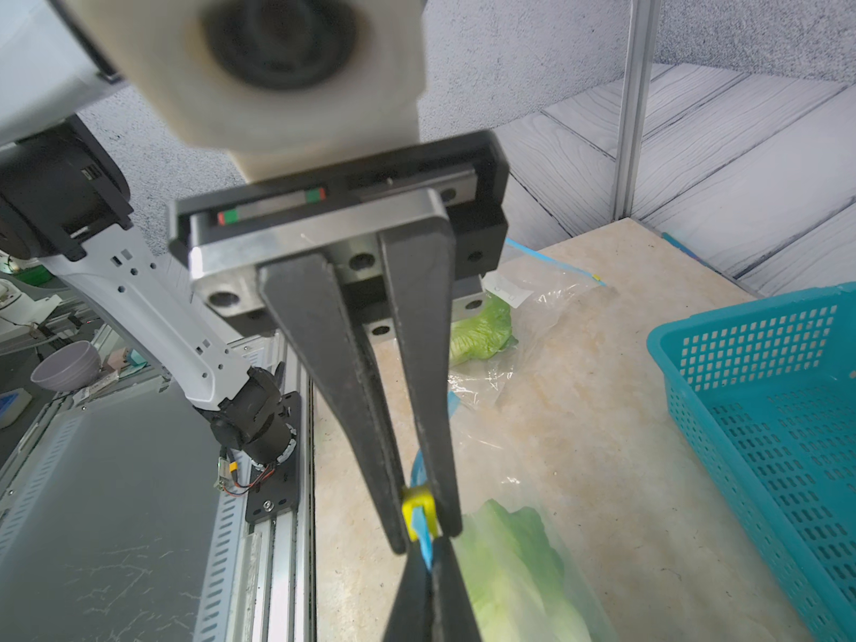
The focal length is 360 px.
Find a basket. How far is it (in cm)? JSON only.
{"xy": [810, 380], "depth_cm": 41.6}
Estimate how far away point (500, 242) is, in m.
0.108
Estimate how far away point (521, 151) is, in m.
0.647
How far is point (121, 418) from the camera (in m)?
0.655
